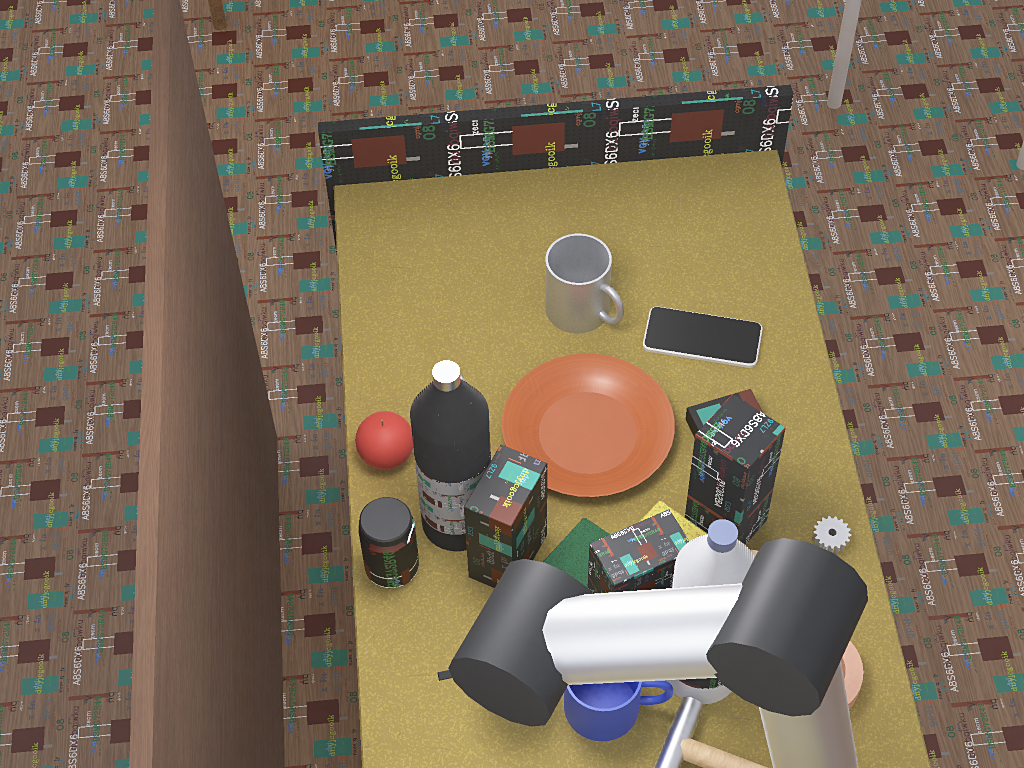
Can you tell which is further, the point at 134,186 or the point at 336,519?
the point at 134,186

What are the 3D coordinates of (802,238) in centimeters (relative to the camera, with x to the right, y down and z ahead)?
(53.6, -26.8, 323.3)

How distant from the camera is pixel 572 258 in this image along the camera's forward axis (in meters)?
2.307

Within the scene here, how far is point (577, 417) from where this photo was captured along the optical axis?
7.297ft

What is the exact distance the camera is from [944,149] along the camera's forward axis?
3356 millimetres

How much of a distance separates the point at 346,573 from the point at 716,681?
1017mm

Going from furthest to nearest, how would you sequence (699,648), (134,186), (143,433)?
(134,186) > (143,433) > (699,648)

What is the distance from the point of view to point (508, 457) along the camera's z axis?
200.2 cm

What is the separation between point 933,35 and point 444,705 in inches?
82.14

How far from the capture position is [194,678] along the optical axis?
6.005ft

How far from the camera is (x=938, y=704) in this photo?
2.692 m

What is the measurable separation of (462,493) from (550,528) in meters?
0.168

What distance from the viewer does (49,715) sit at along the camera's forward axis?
106.43 inches

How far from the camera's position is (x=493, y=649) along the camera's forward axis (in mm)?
1454

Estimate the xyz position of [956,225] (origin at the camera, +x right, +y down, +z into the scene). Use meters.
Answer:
(0.823, -0.293, 3.246)

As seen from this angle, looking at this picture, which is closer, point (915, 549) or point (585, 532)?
point (585, 532)

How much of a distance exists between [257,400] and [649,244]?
2.298 feet
